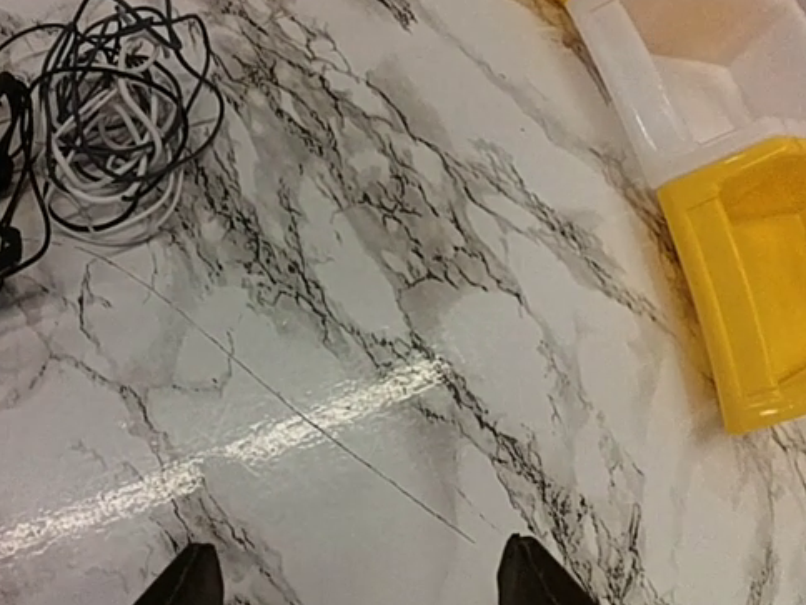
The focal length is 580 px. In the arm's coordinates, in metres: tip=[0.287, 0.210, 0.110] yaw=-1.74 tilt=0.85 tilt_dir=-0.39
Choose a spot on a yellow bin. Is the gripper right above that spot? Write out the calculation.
Yellow bin: pixel (788, 227)
Spot straight below the gripper: (294, 533)
Offset right in the picture ≈ 0.311 m
Offset up in the picture ≈ 0.152 m
Picture right, in the arm's axes = (cos(yaw), sin(yaw)) = (cos(-1.74), sin(-1.74)) = (-0.168, -0.986)
Picture up, in the arm's axes = (-sin(yaw), cos(yaw)) = (0.986, -0.168)
Move = offset right · picture right + offset up · picture up = 0.311 · (-0.168, -0.986) + 0.152 · (0.986, -0.168) = (0.098, -0.332) m
New position = tip + move = (0.287, 0.210) + (0.098, -0.332) = (0.385, -0.122) m
Length of the move = √(0.098² + (-0.332)²) = 0.346 m
Lined up (within 0.02 m)? 0.346 ≥ 0.02, so no
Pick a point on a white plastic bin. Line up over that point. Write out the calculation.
White plastic bin: pixel (713, 60)
Spot straight below the gripper: (294, 533)
Offset right in the picture ≈ 0.285 m
Offset up in the picture ≈ 0.279 m
Picture right, in the arm's axes = (cos(yaw), sin(yaw)) = (cos(-1.74), sin(-1.74)) = (-0.168, -0.986)
Picture up, in the arm's axes = (-sin(yaw), cos(yaw)) = (0.986, -0.168)
Move = offset right · picture right + offset up · picture up = 0.285 · (-0.168, -0.986) + 0.279 · (0.986, -0.168) = (0.227, -0.328) m
New position = tip + move = (0.287, 0.210) + (0.227, -0.328) = (0.514, -0.118) m
Length of the move = √(0.227² + (-0.328)²) = 0.399 m
Lined up to begin with (within 0.02 m)? 0.399 ≥ 0.02, so no
